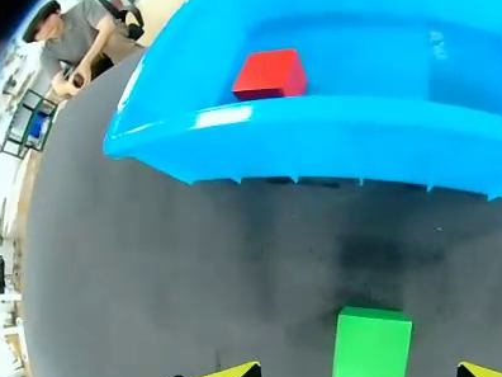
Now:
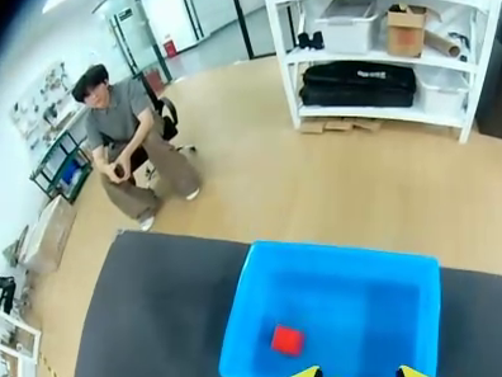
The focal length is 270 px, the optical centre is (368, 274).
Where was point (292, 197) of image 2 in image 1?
hidden
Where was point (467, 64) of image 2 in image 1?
out of view
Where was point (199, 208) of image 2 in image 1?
hidden
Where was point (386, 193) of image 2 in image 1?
hidden
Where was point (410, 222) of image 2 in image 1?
hidden
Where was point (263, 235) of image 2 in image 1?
hidden
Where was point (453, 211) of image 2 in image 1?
hidden
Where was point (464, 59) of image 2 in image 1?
out of view
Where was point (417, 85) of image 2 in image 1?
out of view
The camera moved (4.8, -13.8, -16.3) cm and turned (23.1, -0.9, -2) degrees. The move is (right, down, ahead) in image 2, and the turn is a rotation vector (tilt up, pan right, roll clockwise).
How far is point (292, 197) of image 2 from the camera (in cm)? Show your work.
Same point in image 1: hidden, so can't triangulate
Depth ≈ 136.5 cm
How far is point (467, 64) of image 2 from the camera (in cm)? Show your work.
Same point in image 1: out of view, so can't triangulate
Depth ≈ 101.1 cm
